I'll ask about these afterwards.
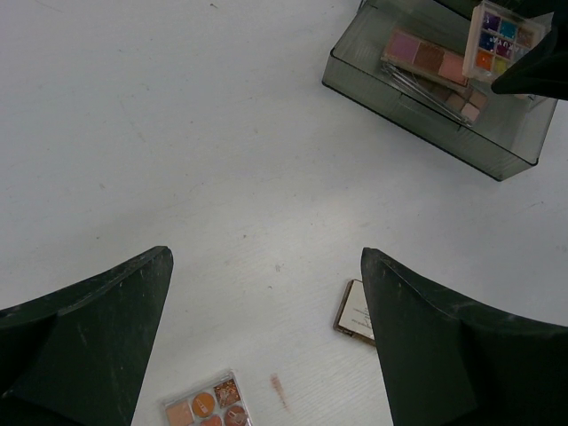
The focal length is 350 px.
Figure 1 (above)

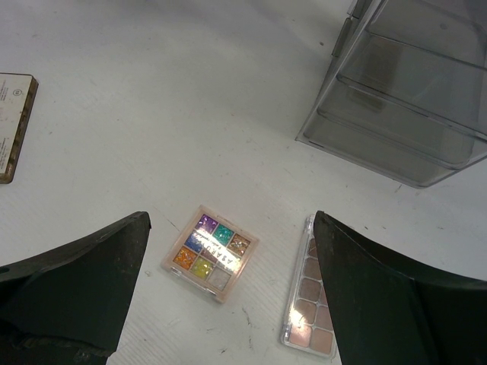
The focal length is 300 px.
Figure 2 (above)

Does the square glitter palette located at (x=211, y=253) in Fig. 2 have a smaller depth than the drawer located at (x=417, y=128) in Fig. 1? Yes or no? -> Yes
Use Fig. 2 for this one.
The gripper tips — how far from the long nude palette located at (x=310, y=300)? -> 18.3 cm
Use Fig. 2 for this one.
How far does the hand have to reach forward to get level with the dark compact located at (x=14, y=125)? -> 16.2 cm
